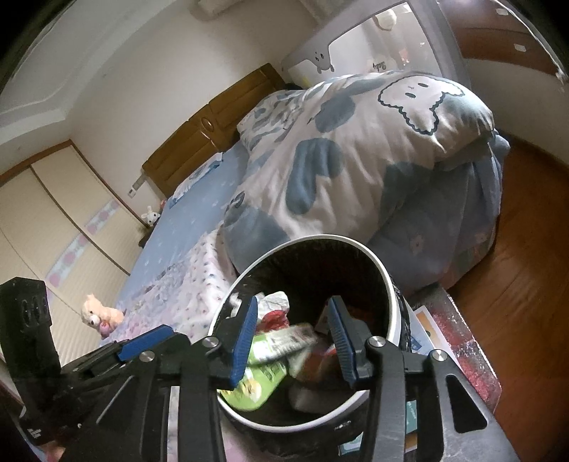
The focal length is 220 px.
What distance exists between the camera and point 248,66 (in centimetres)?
166.6

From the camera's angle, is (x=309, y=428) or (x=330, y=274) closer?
(x=309, y=428)

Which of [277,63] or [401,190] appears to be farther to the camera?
[277,63]

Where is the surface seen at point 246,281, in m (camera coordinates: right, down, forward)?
(-0.053, 0.047, 0.267)

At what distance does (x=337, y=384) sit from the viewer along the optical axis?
0.188m

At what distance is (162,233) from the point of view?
1.329 metres

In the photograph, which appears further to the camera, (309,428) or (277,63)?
(277,63)

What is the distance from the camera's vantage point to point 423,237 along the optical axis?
0.390 meters

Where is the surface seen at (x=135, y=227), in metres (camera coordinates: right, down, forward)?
(-1.907, -0.195, 2.217)

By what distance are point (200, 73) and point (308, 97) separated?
5.872 feet

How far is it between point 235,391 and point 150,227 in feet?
8.765

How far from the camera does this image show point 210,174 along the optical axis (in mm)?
1643

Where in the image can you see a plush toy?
(101, 315)

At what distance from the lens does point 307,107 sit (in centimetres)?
61.0

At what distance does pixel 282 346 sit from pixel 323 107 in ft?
1.675

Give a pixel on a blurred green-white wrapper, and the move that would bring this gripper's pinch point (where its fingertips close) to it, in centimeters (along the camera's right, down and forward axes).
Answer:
[285,343], offset (-0.6, 7.1, 9.0)

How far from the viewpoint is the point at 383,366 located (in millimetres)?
63

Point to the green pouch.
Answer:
[249,387]

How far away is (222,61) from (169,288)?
7.567ft

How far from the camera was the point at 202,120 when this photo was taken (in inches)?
73.23
